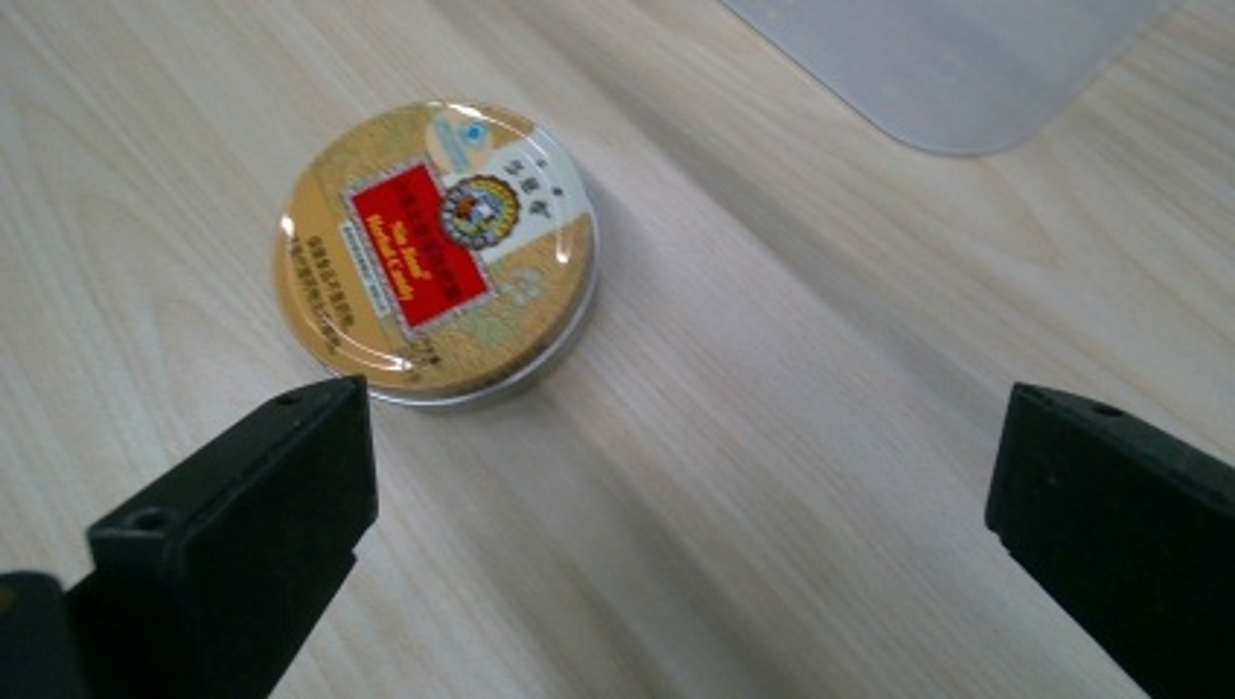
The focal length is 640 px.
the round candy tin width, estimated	69 millimeters
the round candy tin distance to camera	135 millimeters
